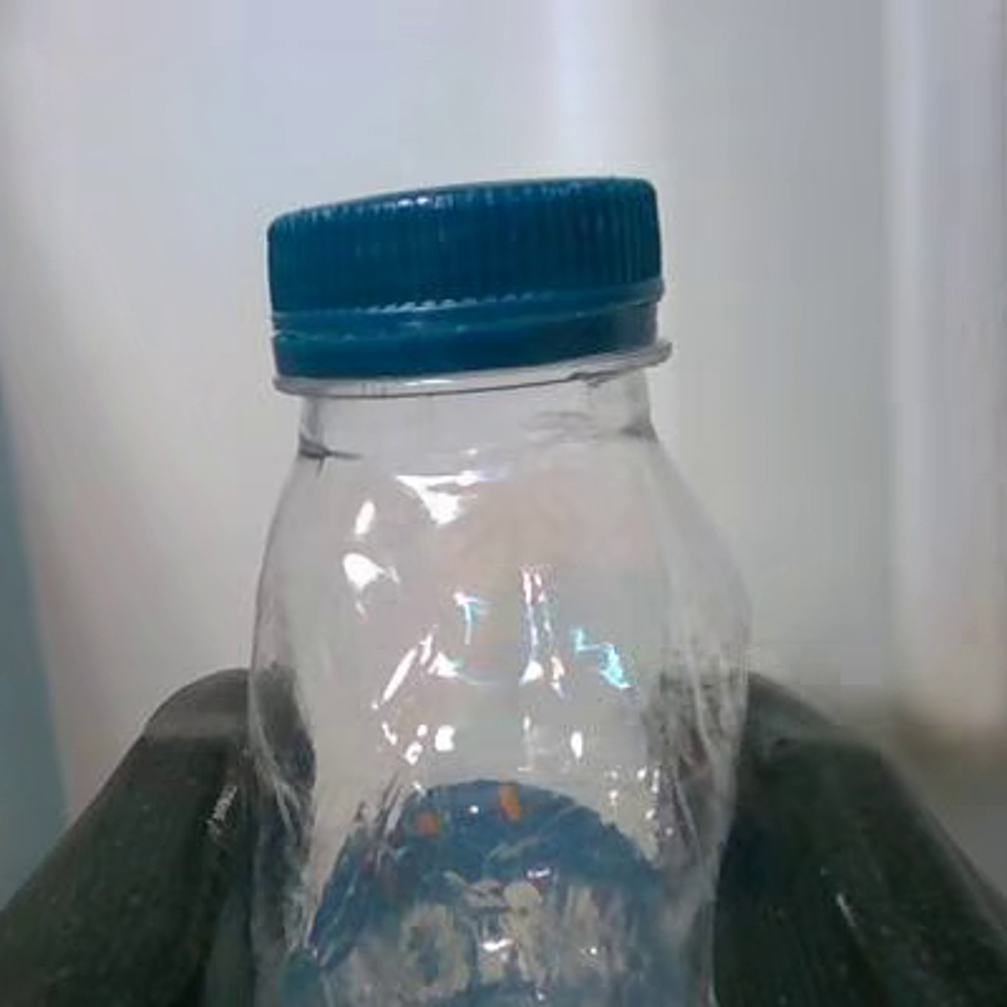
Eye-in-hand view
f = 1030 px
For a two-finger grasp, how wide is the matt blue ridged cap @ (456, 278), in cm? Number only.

1.1

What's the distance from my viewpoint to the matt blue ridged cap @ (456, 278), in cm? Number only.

6.5

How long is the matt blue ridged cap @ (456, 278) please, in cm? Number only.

2.7

